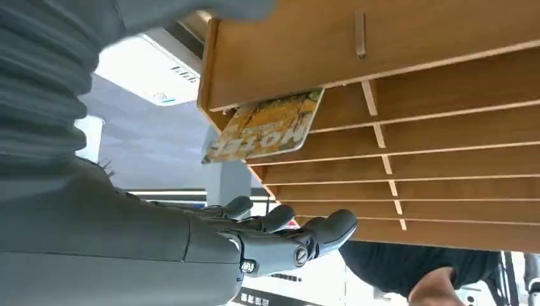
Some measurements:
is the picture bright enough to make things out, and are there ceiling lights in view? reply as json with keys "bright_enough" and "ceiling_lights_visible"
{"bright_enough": true, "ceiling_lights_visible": true}
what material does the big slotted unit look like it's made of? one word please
wood
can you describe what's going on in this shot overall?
a dark grey robotic hand reaches in from the left, next to a wood-coloured unit with several slots. a flat printed item in yellow and brown tones sticks out of one of the slots. part of a person in dark clothing shows at the lower right, and there are bright lights on the ceiling.
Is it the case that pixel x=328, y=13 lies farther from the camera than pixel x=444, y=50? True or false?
true
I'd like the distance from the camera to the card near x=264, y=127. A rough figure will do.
13 centimetres
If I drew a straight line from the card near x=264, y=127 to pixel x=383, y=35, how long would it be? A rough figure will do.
7 centimetres
